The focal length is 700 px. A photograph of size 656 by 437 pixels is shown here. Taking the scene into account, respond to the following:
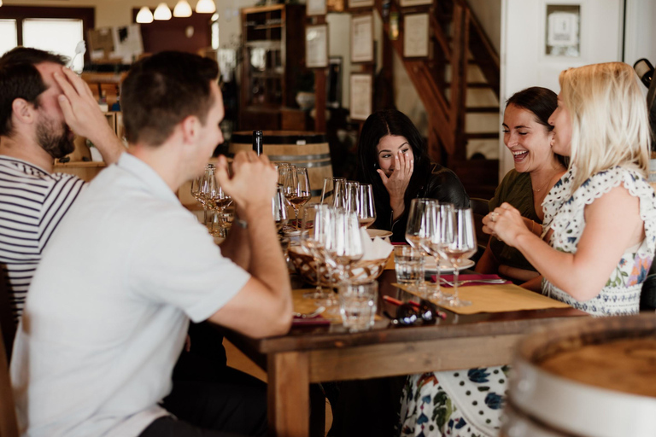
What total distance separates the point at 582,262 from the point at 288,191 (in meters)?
1.33

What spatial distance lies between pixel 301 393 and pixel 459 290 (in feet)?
1.97

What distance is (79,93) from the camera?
6.93ft

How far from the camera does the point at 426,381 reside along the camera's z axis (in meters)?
1.89

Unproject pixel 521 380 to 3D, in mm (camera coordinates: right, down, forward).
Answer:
(223, 187, 807)

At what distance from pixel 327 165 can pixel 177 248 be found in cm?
349

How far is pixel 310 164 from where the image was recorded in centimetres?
464

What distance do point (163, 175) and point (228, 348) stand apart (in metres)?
2.54

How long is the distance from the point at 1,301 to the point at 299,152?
123 inches

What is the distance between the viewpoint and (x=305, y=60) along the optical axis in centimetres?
878

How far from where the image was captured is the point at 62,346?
1.40 m

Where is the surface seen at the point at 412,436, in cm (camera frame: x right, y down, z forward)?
(23, 61, 196)

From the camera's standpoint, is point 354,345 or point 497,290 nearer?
point 354,345

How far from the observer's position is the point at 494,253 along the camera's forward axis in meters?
2.74

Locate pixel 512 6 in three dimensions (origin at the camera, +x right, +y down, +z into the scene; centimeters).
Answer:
(130, -150, 494)

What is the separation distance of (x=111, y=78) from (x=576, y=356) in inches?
287

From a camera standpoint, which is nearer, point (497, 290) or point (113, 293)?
point (113, 293)

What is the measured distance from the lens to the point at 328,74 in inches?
339

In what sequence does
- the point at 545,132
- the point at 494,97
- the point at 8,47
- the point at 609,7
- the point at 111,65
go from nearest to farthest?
the point at 545,132 → the point at 609,7 → the point at 494,97 → the point at 111,65 → the point at 8,47

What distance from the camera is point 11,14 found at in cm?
1395

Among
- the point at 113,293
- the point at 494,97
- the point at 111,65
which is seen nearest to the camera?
the point at 113,293

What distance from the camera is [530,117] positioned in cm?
286

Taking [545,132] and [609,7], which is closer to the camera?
[545,132]
